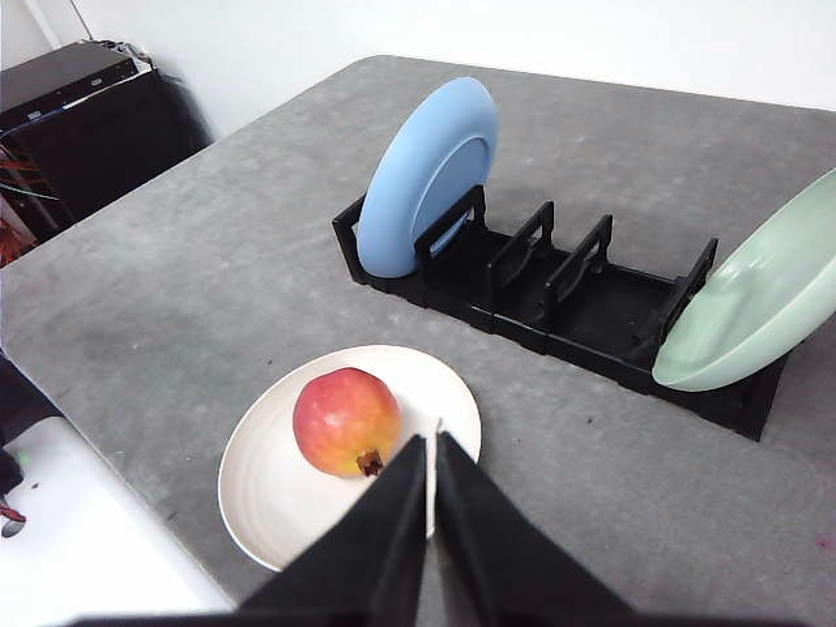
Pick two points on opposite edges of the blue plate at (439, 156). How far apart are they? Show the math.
Actual span: about 17.8 cm
Edge pixels: (359, 257), (489, 97)
Apparent span = sqrt((489 - 359)^2 + (257 - 97)^2) = 206 px
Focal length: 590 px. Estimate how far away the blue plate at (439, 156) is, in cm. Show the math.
Distance from the camera = focal length * actual span / apparent span = 590 * 17.8 / 206 = 51.0 cm
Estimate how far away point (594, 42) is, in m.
0.818
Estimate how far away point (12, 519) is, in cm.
47.6
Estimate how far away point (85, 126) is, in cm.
149.3
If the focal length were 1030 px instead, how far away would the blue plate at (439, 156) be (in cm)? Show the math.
Distance from the camera = focal length * actual span / apparent span = 1030 * 17.8 / 206 = 89.0 cm
